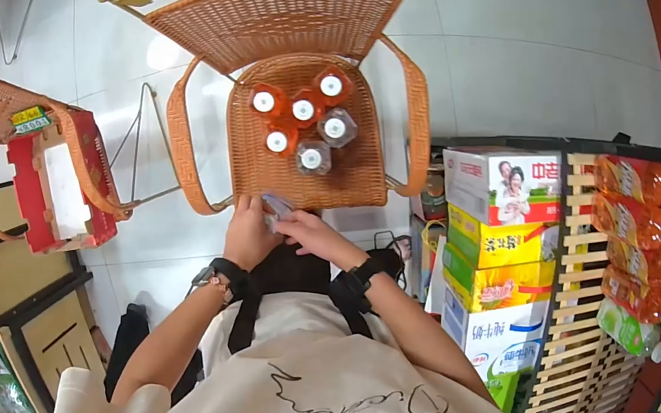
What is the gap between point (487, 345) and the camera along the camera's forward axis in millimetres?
784

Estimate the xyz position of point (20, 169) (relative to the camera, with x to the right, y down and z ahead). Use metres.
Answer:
(-0.969, -0.148, 0.801)

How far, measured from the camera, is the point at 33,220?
0.838m

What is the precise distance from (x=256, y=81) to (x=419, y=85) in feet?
1.370

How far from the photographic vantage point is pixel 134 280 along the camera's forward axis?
140.1 cm

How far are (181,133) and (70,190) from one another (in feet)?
1.969

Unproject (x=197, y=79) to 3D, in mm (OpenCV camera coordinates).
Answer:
(-488, -491, 1217)

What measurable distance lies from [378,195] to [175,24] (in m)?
0.640

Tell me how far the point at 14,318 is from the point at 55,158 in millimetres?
646

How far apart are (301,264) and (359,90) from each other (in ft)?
1.486

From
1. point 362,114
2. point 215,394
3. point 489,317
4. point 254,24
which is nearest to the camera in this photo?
point 215,394

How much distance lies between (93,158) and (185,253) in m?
0.744

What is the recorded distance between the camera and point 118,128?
1210mm

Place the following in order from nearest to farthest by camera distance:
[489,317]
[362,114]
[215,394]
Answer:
[215,394], [489,317], [362,114]

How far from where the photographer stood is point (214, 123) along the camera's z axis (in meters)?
1.302

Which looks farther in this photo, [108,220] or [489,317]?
[108,220]

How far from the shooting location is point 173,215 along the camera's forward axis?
1537 mm

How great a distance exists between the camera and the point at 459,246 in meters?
0.845

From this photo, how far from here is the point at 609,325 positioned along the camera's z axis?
577 mm

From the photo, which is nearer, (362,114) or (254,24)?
(254,24)

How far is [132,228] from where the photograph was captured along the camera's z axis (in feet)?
4.712

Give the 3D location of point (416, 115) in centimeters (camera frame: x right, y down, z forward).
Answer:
(17.7, -18.6, 69.3)
